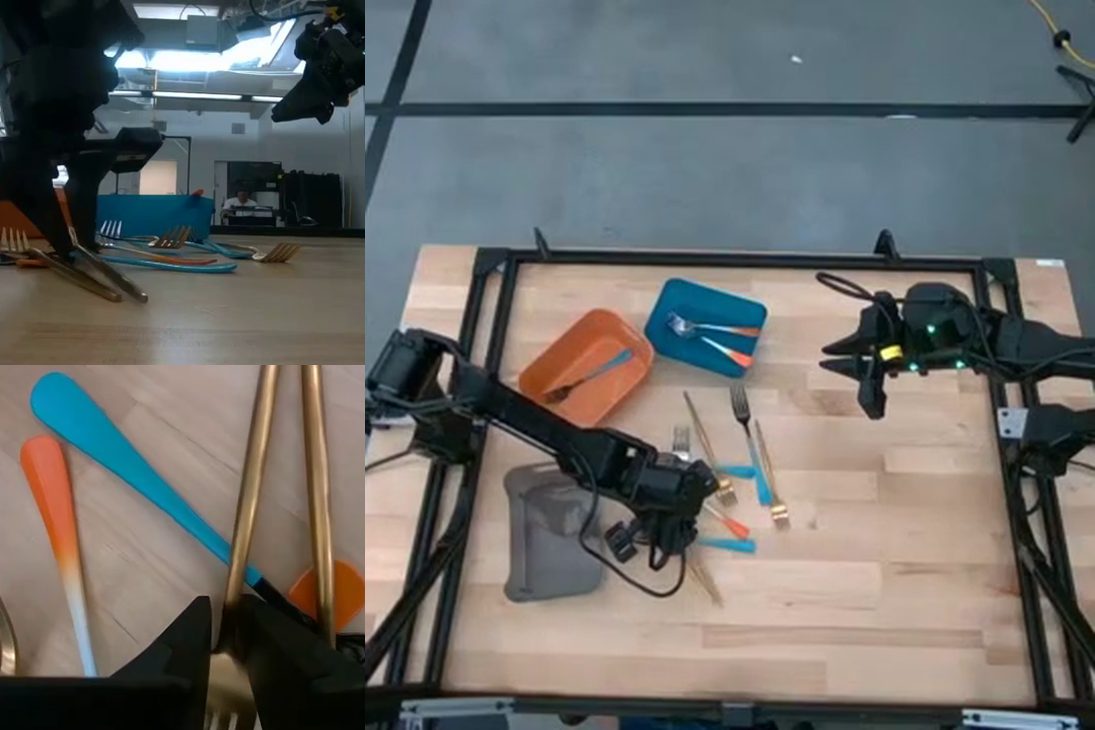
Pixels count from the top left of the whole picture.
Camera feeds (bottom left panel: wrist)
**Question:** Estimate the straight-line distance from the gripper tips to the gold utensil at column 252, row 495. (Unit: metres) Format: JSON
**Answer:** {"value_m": 0.038}

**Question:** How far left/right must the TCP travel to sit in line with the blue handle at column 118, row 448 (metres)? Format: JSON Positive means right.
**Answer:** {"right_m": -0.037}

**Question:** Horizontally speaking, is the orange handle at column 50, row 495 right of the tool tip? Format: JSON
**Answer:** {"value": false}

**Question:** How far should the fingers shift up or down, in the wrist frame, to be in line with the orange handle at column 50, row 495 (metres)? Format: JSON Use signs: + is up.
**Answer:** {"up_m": 0.032}

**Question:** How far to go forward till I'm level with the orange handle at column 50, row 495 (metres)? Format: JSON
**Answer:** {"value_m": 0.027}

